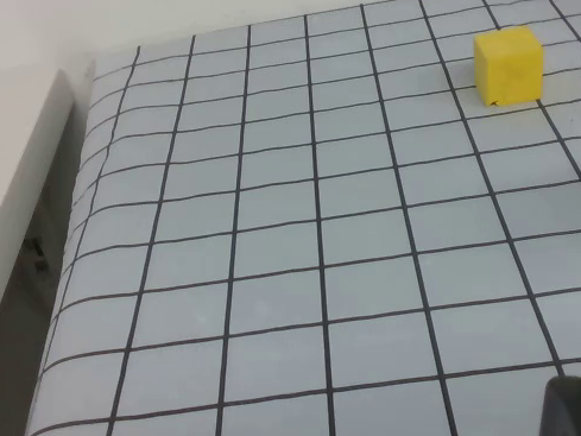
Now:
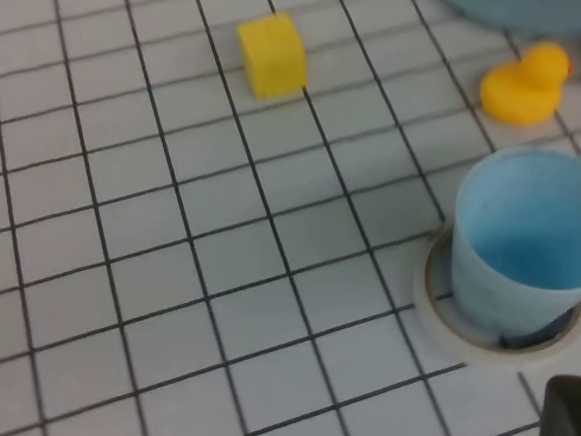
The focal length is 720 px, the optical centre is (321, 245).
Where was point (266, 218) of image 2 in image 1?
[488, 195]
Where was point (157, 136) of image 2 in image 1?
[383, 133]
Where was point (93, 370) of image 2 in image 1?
[287, 301]
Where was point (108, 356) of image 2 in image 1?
[304, 292]
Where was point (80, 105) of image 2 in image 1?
[316, 112]
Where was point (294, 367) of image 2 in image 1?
[506, 320]
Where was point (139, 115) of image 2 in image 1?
[369, 119]
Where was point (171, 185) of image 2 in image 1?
[391, 167]
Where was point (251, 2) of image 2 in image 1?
hidden
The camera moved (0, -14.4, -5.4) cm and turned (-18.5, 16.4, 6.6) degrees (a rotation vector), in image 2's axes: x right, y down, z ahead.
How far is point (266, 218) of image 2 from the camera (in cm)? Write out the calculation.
Match in image 1: (488, 195)
Lens distortion: small
With the camera's turn undone = (488, 195) rotated by (18.5, -16.4, -6.6) degrees = (261, -58)
Parallax in y = -58 − 218 = -276 px
Pixels from centre = -58 − 245 = -303 px
Depth = (focal length × move down − pixels from centre × move ahead) ÷ parallax = (720 × (-14.4) − (-303) × (-5.4)) ÷ (-276) = (-10368 − 1636.2) ÷ (-276) = -12004.2 ÷ (-276) = 43.5 cm
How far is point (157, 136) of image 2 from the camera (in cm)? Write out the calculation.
Match in image 1: (383, 133)
Lens distortion: small
With the camera's turn undone = (383, 133) rotated by (18.5, -16.4, -6.6) degrees = (138, -128)
Parallax in y = -128 − 136 = -264 px
Pixels from centre = -128 − 245 = -373 px
Depth = (focal length × move down − pixels from centre × move ahead) ÷ parallax = (720 × (-14.4) − (-373) × (-5.4)) ÷ (-264) = (-10368 − 2014.2) ÷ (-264) = -12382.2 ÷ (-264) = 46.9 cm
